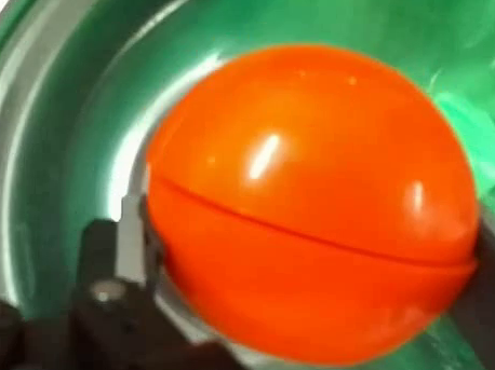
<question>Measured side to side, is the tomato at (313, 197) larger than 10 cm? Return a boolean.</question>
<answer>false</answer>
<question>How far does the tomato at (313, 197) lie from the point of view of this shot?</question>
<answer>Roughly 141 mm.</answer>
